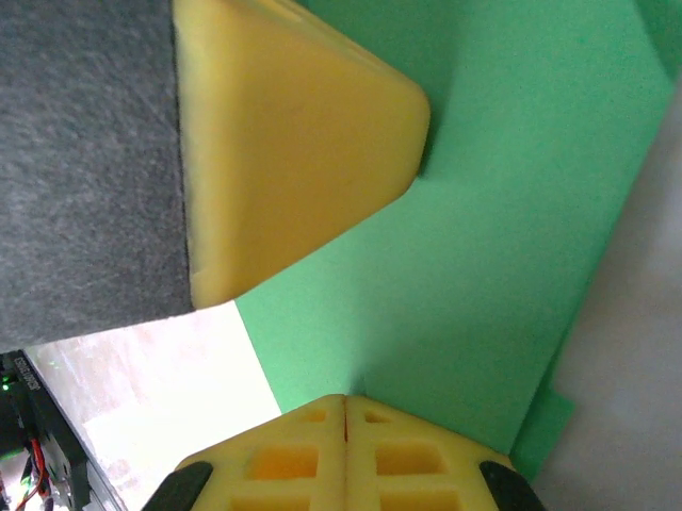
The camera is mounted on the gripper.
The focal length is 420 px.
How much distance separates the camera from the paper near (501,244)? That's 6.2 cm.
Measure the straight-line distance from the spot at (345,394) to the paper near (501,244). Around 5.0 cm, point to point.
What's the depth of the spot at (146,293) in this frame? About 4.7 cm from the camera.
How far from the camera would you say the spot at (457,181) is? Looks like 6.4 cm.
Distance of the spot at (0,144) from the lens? 3.6 cm from the camera.
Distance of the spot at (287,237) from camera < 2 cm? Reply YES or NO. NO
